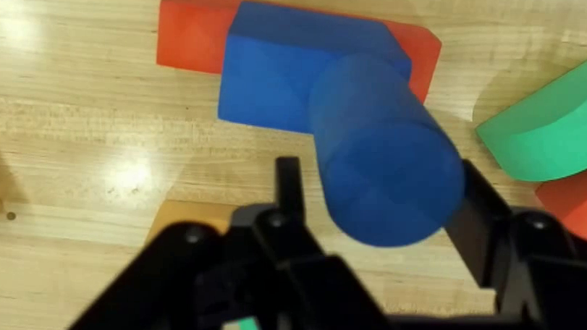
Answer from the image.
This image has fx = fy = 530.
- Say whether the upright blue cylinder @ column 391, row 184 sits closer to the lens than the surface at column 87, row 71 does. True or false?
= true
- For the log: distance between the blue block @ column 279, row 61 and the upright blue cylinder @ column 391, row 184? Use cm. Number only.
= 8.5
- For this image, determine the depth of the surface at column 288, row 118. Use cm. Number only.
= 21.6
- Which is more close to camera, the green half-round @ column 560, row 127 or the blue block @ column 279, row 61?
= blue block
